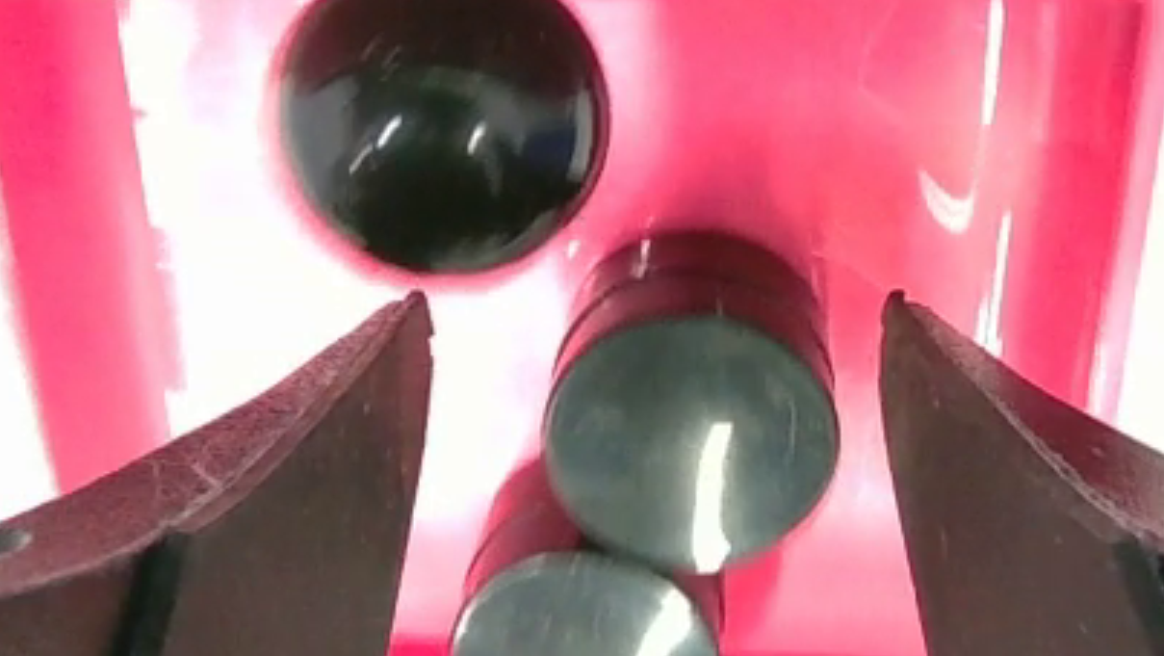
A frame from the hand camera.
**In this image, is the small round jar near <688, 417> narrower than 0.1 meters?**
yep

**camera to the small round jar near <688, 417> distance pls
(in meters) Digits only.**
0.167

